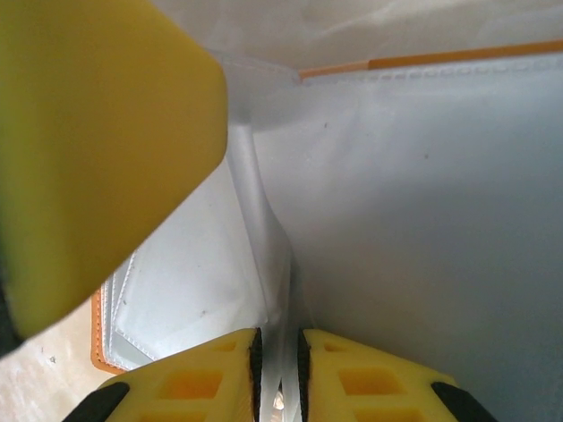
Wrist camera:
Comparing the card holder at <423, 173> and the surface at <103, 206>, the smaller distance from the camera belongs to the surface at <103, 206>.
The camera is separated from the surface at <508, 225> by 0.070 m.
The surface at <334, 21> sits 0.085 m from the camera.
As far as I can tell, the surface at <381, 40> is 0.080 m from the camera.
As far as I can tell, the surface at <546, 312> is 0.068 m from the camera.
